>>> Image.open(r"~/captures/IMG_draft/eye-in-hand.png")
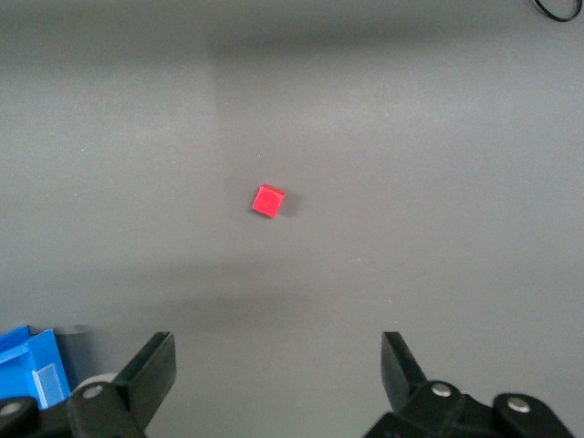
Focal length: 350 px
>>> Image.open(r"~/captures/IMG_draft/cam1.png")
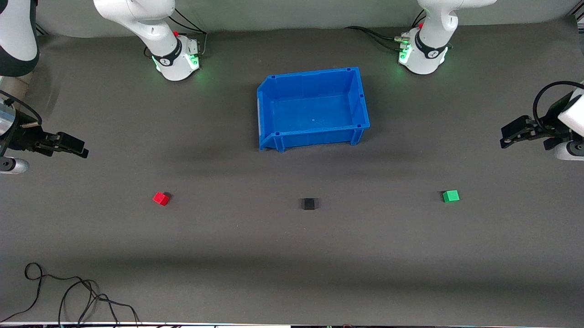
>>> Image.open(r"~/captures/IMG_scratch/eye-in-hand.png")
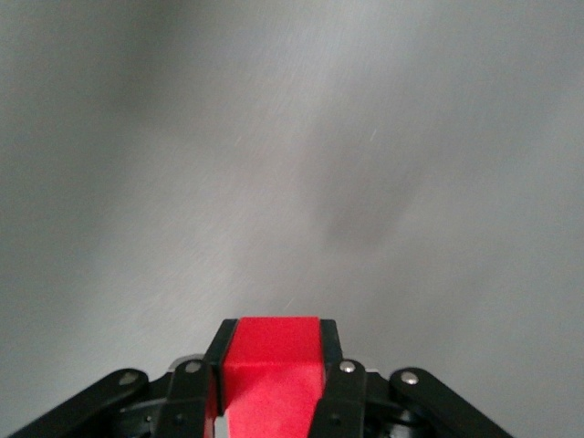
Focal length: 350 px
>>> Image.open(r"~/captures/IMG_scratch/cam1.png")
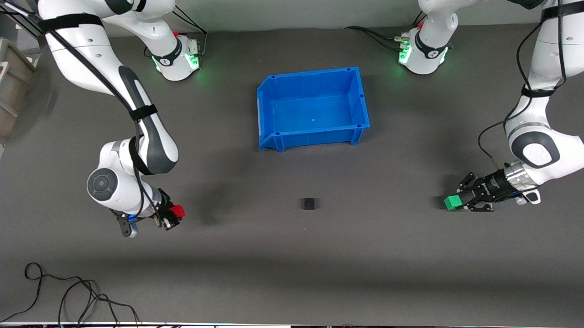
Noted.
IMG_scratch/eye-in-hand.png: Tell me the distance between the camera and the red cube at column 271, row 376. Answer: roughly 4.8 inches
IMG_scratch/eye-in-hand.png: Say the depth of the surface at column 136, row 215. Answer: roughly 8.8 inches
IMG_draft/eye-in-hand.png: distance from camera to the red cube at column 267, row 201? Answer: roughly 20.7 inches
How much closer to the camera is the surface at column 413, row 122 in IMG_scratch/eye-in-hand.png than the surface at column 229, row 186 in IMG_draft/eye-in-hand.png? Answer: 12.7 inches
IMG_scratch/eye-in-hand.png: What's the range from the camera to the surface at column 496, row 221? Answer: roughly 8.7 inches
